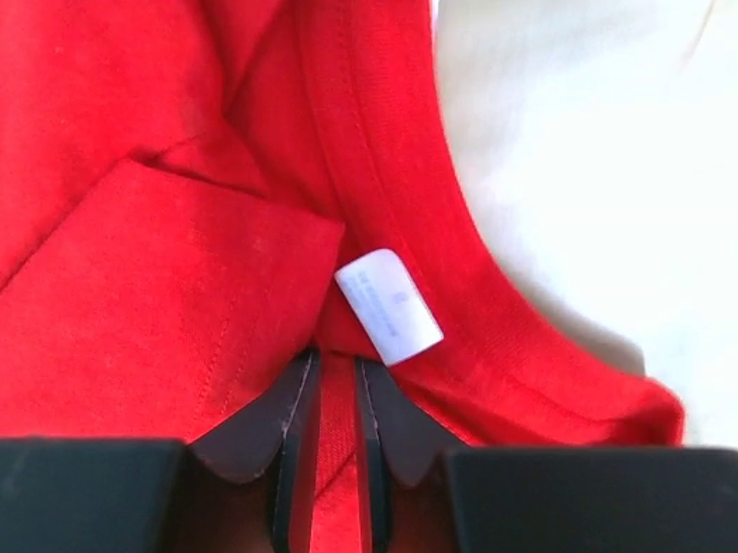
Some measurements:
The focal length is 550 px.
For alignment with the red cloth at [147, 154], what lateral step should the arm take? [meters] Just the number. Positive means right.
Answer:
-0.043
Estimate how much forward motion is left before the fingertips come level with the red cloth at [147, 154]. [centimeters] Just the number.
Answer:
2.5
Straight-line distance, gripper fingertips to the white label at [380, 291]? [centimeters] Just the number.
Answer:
3.1
